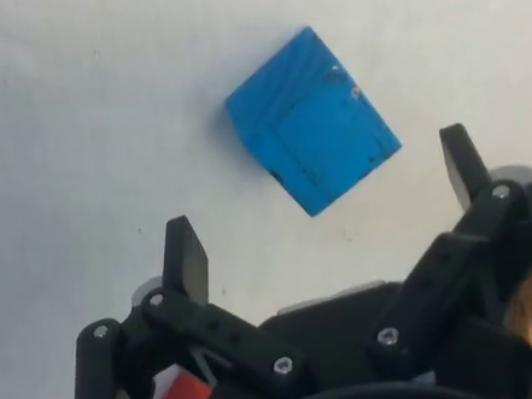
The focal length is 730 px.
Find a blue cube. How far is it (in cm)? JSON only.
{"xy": [305, 121], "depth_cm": 29.2}
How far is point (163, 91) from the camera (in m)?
0.327
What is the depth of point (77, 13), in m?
0.304
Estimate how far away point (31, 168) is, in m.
0.340
